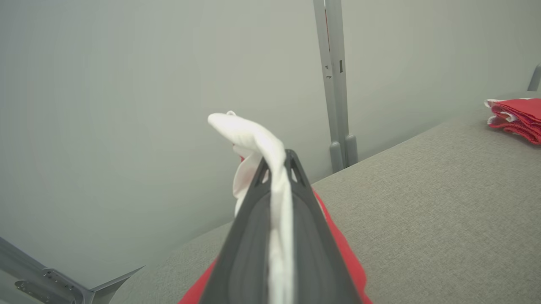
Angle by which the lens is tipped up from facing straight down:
60°
